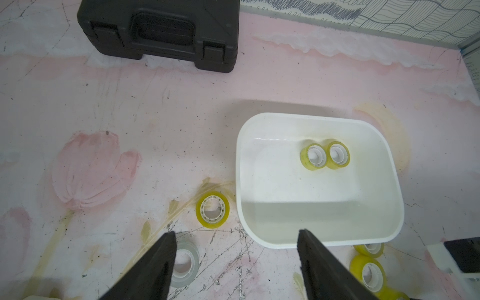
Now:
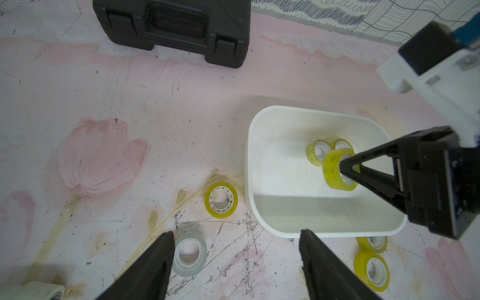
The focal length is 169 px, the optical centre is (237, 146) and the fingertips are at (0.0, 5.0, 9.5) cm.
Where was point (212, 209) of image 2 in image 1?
[204, 219]
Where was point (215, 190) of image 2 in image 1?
[207, 199]
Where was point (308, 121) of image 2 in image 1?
[300, 126]
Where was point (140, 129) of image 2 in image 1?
[131, 141]
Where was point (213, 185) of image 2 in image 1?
[204, 194]
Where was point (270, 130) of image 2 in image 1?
[262, 135]
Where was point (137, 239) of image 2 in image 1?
[130, 251]
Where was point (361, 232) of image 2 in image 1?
[357, 240]
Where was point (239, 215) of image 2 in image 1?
[231, 223]
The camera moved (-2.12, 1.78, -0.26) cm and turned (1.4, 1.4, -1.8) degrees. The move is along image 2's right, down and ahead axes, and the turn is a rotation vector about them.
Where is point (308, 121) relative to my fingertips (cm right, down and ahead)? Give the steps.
In image 1: (300, 126)
Lens distortion: small
Without the rotation = (300, 126) rotated by (-1.4, -1.4, 1.8) degrees = (296, 132)
Parallax in x = 296 - 308 = -12 px
Pixels from centre = 296 - 237 = 59 px
Depth = (focal length * move right - pixels from centre * move ahead) / parallax = (169 * (-2.12) - 59 * (-0.26)) / (-12) = (-358.28 - (-15.34)) / (-12) = -342.94 / (-12) = 28.6 cm
Right of the camera: about 12.1 cm
Down from the camera: about -3.8 cm
Offset = (right, down, depth) - fingertips = (12.1, -3.8, 28.6) - (0.0, 5.0, 9.5) = (12.1, -8.8, 19.1) cm
Between the fingers? no
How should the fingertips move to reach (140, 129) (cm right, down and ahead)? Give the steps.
In image 1: (131, 141)
Lens distortion: small
Without the rotation = (131, 141) rotated by (-1.4, -1.4, 1.8) degrees = (125, 142)
Parallax in x = 125 - 140 = -15 px
Pixels from centre = 125 - 237 = -112 px
Depth = (focal length * move right - pixels from centre * move ahead) / parallax = (169 * (-2.12) - (-112) * (-0.26)) / (-15) = (-358.28 - 29.12) / (-15) = -387.4 / (-15) = 25.8 cm
Right of the camera: about -14.8 cm
Down from the camera: about -2.4 cm
Offset = (right, down, depth) - fingertips = (-14.8, -2.4, 25.8) - (0.0, 5.0, 9.5) = (-14.8, -7.4, 16.3) cm
Between the fingers? no
